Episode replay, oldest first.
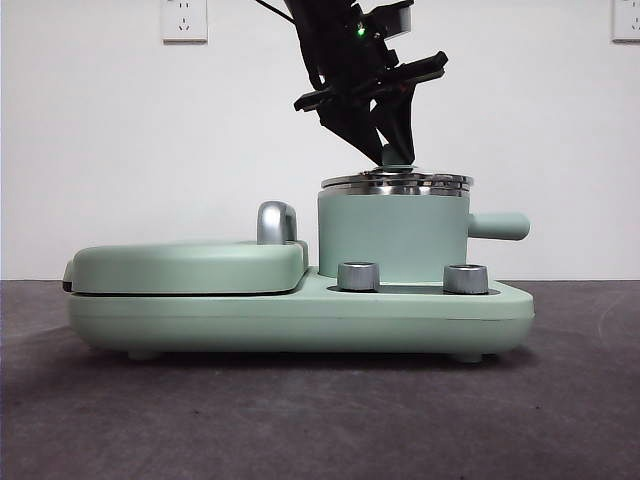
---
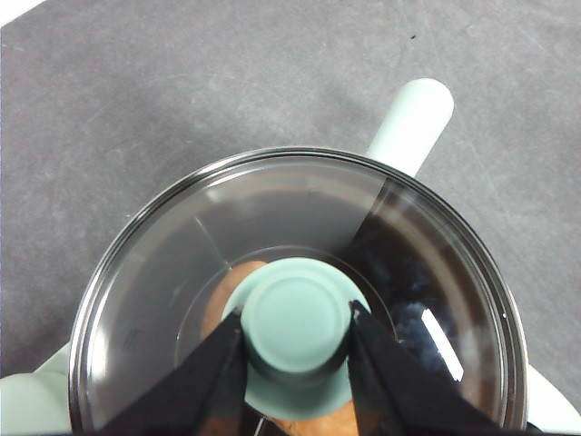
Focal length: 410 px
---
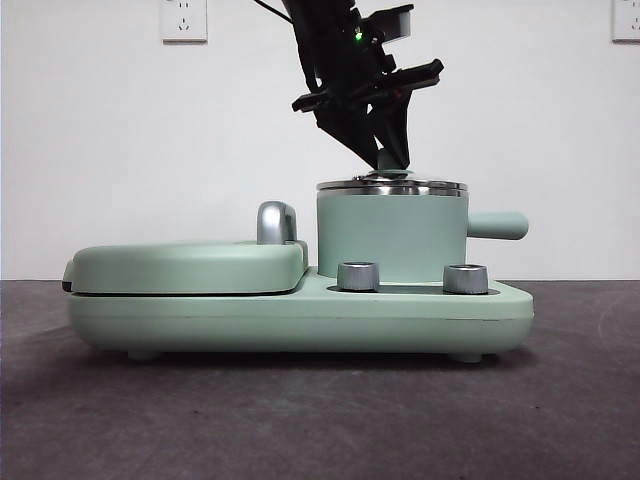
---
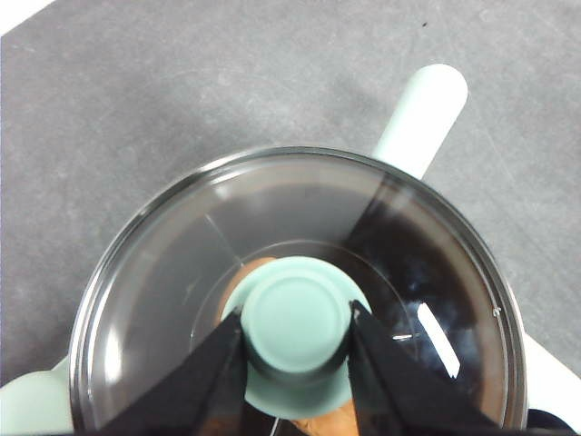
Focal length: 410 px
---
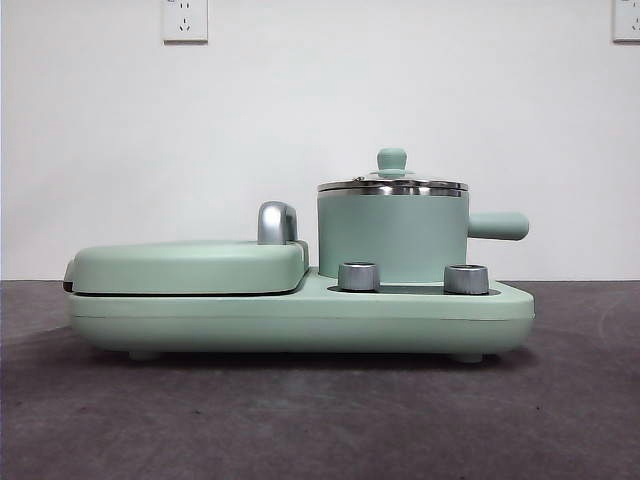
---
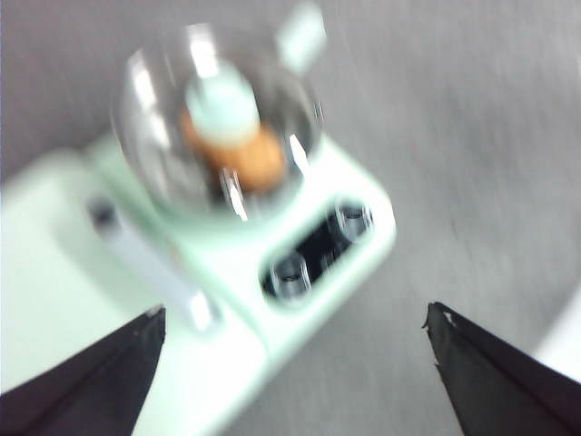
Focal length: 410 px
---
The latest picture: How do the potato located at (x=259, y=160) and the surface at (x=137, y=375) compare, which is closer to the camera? The surface at (x=137, y=375)
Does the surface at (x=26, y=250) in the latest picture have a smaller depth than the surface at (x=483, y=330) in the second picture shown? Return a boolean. False
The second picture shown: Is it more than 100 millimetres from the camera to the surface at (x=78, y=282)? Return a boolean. True
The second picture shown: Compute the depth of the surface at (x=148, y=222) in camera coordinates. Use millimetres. Approximately 168 millimetres
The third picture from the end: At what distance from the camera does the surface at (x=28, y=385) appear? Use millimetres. Approximately 204 millimetres
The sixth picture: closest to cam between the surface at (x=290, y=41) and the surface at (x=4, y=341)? The surface at (x=4, y=341)
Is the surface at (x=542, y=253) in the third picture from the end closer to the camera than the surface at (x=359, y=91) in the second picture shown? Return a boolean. True
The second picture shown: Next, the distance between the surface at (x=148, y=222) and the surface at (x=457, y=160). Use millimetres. Approximately 267 millimetres
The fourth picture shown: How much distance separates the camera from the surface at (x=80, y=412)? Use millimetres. Approximately 142 millimetres
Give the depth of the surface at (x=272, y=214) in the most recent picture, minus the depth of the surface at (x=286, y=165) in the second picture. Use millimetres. 140 millimetres
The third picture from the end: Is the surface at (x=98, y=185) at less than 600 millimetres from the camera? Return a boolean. True
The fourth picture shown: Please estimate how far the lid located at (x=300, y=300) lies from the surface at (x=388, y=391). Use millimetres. Approximately 40 millimetres
